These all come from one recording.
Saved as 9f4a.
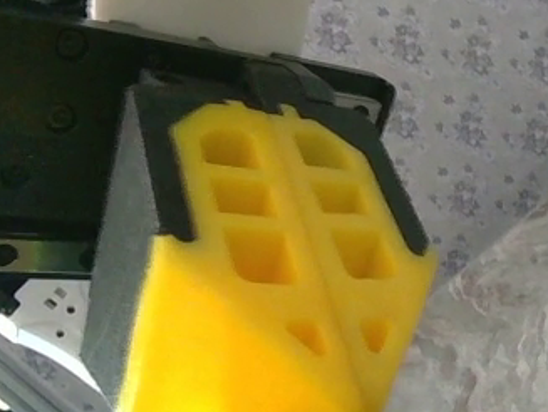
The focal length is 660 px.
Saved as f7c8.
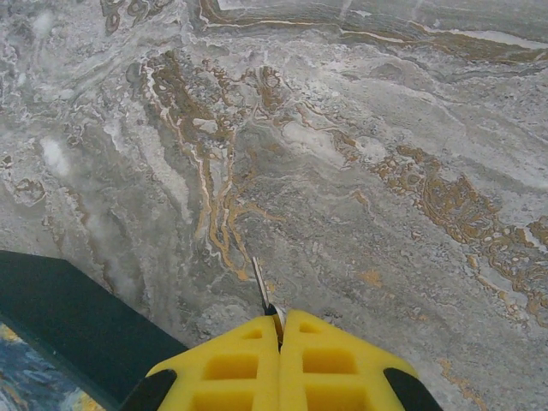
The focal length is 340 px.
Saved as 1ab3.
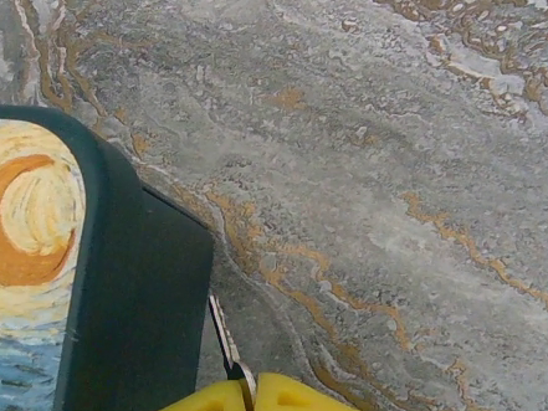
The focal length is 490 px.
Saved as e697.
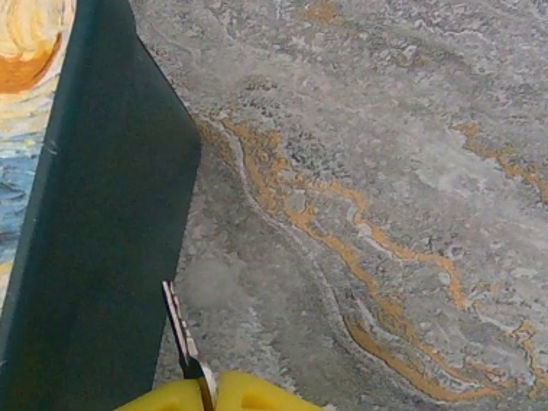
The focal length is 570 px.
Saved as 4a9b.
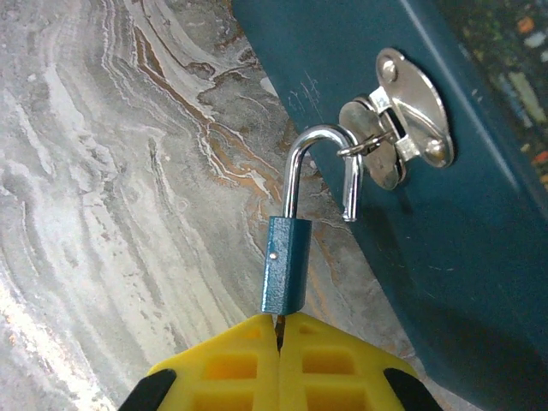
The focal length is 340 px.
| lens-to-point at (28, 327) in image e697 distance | 6.8 cm |
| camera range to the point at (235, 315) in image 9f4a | 9.2 cm |
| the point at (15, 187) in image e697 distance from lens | 6.9 cm |
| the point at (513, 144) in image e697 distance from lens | 13.7 cm |
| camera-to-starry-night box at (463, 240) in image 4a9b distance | 6.4 cm |
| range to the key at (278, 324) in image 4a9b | 8.5 cm |
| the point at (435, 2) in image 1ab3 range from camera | 14.8 cm |
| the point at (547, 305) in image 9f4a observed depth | 59.3 cm |
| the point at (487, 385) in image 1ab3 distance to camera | 12.6 cm |
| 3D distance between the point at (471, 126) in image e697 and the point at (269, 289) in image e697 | 6.1 cm |
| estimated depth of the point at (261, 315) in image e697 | 13.4 cm |
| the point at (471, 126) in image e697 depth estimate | 13.8 cm |
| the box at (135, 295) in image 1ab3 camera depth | 8.2 cm |
